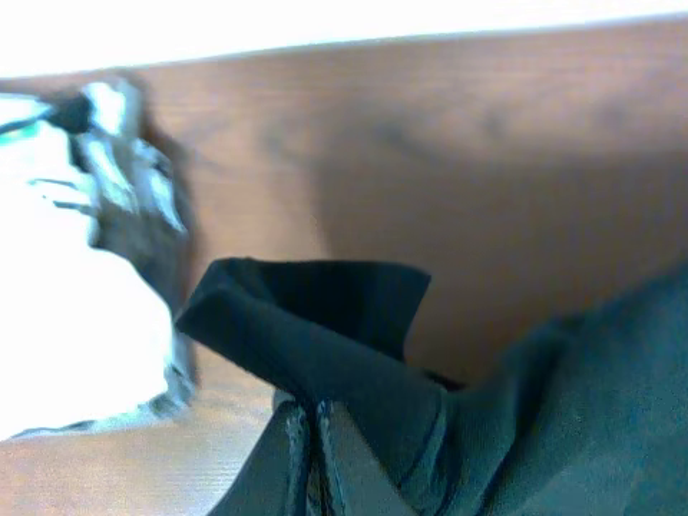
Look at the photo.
[INFO] the spot at pixel [115, 263] observed depth: 11.8in
[INFO] the spot at pixel [7, 344]/the spot at pixel [572, 23] farther from lens: the spot at pixel [572, 23]
[INFO] lens-to-spot at pixel [287, 202] distance: 16.7in
[INFO] the spot at pixel [387, 162] distance to camera: 17.0in
